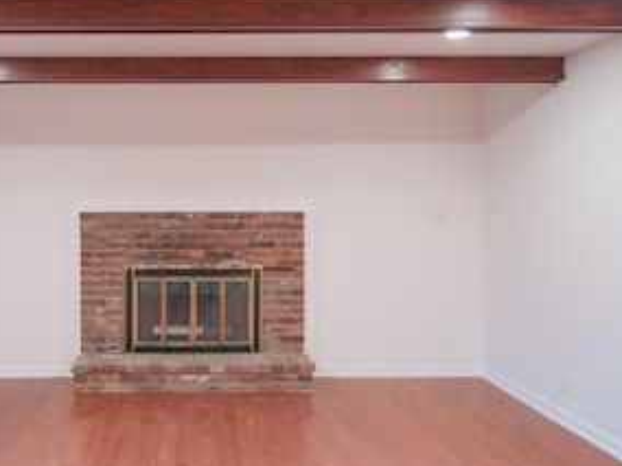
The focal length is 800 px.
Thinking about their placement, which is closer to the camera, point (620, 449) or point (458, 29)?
point (458, 29)

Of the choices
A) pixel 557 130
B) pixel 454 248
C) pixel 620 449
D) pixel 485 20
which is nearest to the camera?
pixel 485 20

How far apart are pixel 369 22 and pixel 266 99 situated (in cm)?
280

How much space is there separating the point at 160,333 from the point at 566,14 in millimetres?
3761

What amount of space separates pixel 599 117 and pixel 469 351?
251 centimetres

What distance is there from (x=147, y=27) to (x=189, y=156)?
9.17ft

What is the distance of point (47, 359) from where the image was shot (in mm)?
6249

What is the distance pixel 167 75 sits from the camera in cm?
512

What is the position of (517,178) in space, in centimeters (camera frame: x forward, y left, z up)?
(614, -147, 38)

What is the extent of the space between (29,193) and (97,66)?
1705mm

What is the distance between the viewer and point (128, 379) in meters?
5.88

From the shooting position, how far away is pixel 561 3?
394 cm

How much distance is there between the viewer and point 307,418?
5.26 m

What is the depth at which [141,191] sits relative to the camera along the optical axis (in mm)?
6374

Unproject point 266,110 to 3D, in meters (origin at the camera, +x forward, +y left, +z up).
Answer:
(6.54, 0.38, 0.99)

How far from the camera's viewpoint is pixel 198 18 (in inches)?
144

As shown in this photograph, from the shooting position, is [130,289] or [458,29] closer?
[458,29]

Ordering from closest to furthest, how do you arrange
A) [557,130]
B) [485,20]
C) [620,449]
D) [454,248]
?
[485,20] < [620,449] < [557,130] < [454,248]

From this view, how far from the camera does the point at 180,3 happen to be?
3.66m

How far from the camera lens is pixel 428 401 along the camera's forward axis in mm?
5872

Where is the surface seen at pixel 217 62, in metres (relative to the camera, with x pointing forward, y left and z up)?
(5.16, 0.61, 1.09)

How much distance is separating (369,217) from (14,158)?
2.93 metres

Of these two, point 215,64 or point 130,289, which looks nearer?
point 215,64
